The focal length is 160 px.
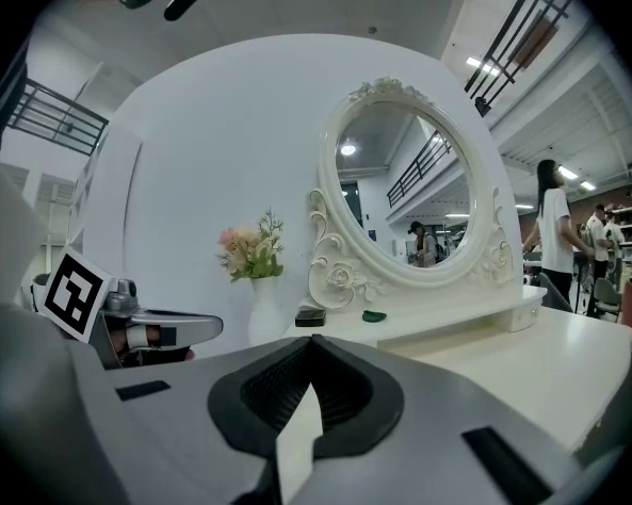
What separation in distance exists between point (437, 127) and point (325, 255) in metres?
0.616

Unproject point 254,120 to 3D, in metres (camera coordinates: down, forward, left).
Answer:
(-0.499, 0.488, 0.230)

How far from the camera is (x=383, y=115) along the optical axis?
0.451 metres

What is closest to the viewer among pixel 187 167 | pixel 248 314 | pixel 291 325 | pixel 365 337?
pixel 365 337

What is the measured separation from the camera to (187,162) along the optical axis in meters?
0.519

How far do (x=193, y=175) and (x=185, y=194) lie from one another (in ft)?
0.269

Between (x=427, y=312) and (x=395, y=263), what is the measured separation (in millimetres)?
136

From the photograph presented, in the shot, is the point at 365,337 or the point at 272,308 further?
the point at 272,308

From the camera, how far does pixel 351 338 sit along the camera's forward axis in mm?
259

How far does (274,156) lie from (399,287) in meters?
0.537

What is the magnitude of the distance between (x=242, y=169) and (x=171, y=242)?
409 mm

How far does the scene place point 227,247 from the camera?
345 millimetres

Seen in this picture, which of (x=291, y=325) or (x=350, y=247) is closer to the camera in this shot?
(x=291, y=325)

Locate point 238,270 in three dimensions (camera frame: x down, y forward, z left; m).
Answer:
(0.038, 0.329, 0.169)

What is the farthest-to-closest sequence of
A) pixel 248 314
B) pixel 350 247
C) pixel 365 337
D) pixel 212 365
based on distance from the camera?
1. pixel 248 314
2. pixel 350 247
3. pixel 365 337
4. pixel 212 365

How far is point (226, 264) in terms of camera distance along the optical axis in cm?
33.8

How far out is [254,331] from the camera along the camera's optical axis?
35.0 cm

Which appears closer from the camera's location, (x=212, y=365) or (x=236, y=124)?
(x=212, y=365)

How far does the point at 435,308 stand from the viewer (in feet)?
1.061

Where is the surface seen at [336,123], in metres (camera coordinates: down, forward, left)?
(-0.385, 0.405, -0.062)

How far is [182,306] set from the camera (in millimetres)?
494

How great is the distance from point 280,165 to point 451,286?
60.5 centimetres

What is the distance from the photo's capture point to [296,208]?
1.503 ft
